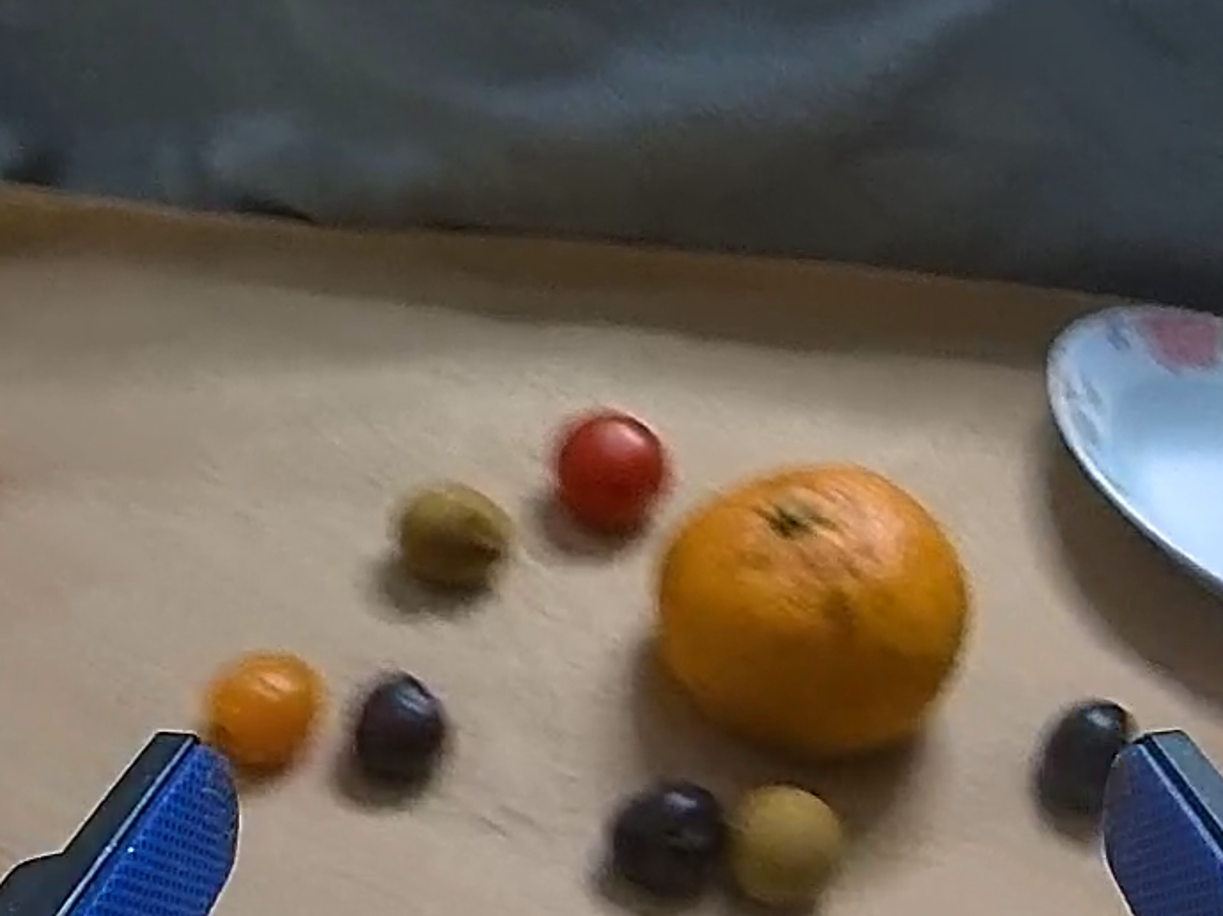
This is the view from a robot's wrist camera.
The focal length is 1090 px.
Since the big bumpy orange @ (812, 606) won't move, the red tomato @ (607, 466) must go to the right in the image to meet it.
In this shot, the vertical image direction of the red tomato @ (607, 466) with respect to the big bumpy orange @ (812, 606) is up.
